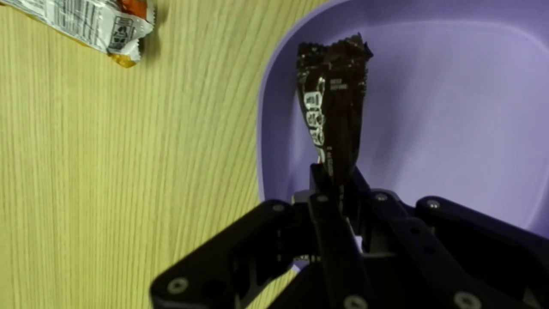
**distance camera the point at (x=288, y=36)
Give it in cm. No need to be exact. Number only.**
17

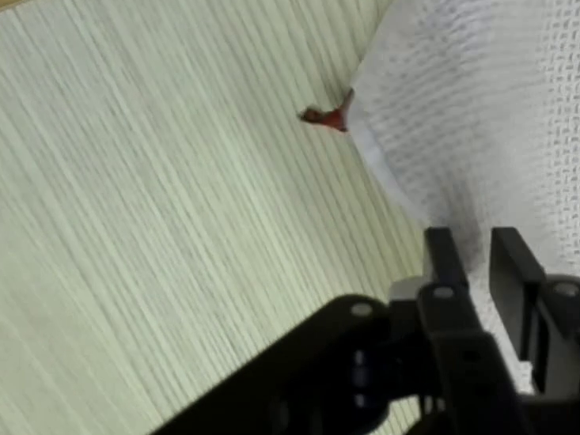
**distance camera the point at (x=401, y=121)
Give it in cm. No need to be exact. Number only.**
23

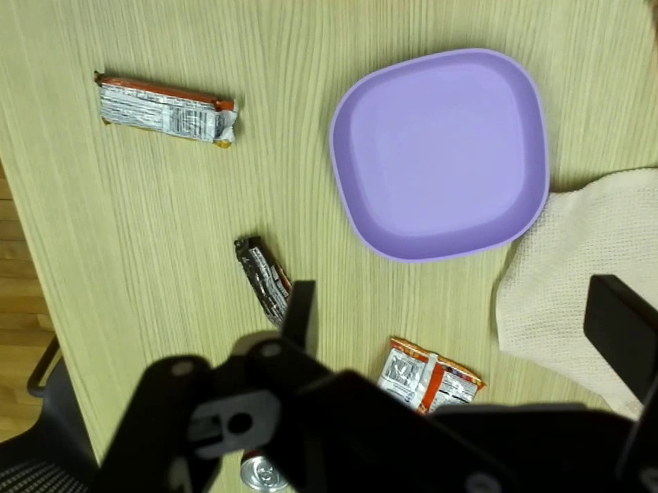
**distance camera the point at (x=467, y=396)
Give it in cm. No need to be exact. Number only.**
56

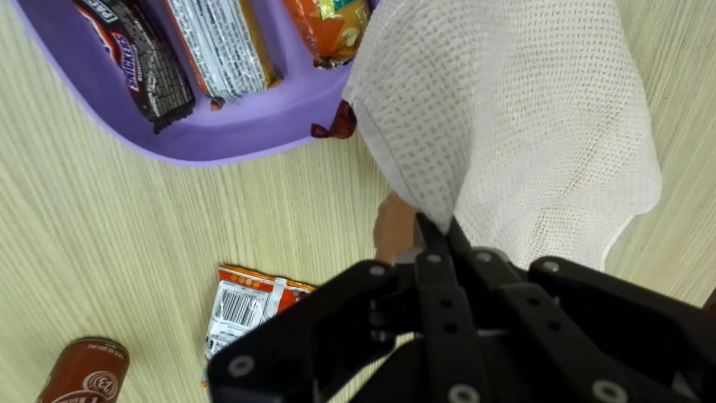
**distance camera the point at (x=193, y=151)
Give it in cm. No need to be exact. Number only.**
26

